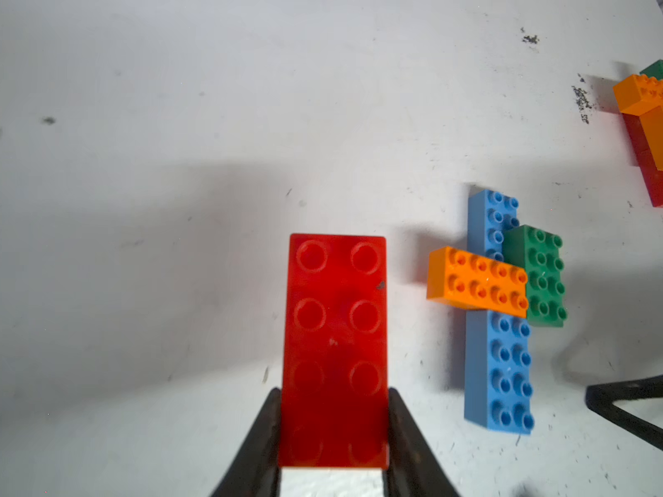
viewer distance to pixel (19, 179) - 6.1 inches.
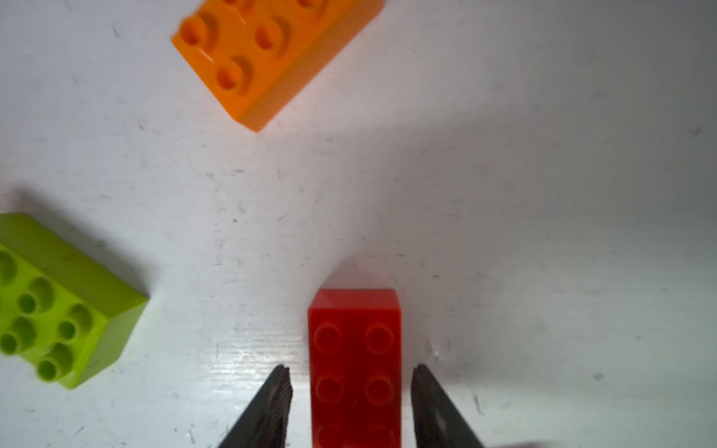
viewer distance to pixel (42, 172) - 4.2 inches.
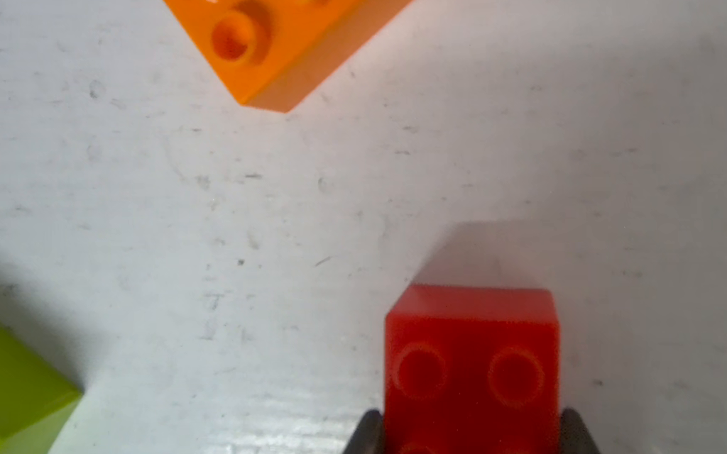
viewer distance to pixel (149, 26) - 4.7 inches.
